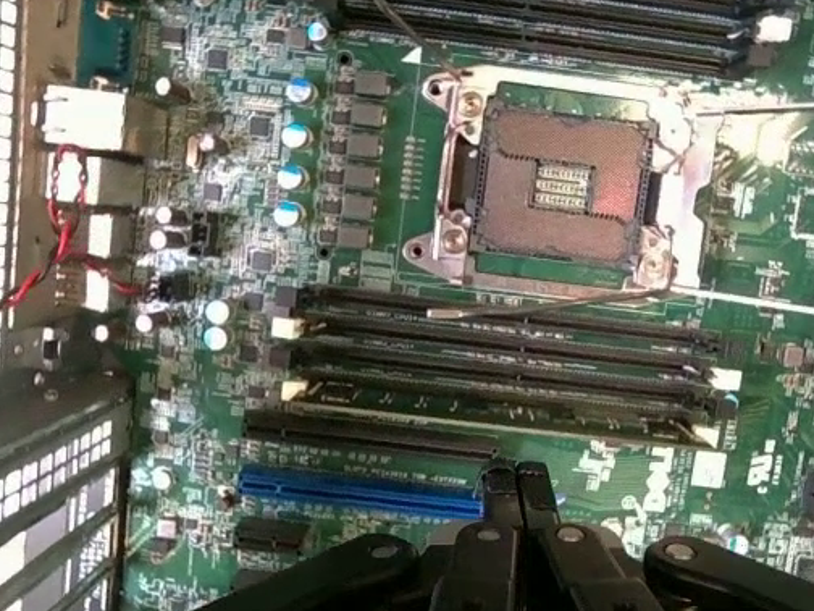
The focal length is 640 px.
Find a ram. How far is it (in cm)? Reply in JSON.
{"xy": [506, 406], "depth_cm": 21.8}
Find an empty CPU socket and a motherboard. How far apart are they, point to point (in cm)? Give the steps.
Empty CPU socket: pixel (561, 191), depth: about 21.9 cm
Motherboard: pixel (793, 207), depth: about 22.1 cm
Gap in the image plane: about 8.2 cm
Depth gap = 22.1 - 21.9 = 0.2 cm
Total distance = sqrt(gap in the image plane^2 + depth gap^2) = sqrt(8.2^2 + 0.2^2) = 8.2 cm
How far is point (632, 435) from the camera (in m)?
0.208
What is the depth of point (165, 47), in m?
0.214
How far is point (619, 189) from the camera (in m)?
0.218
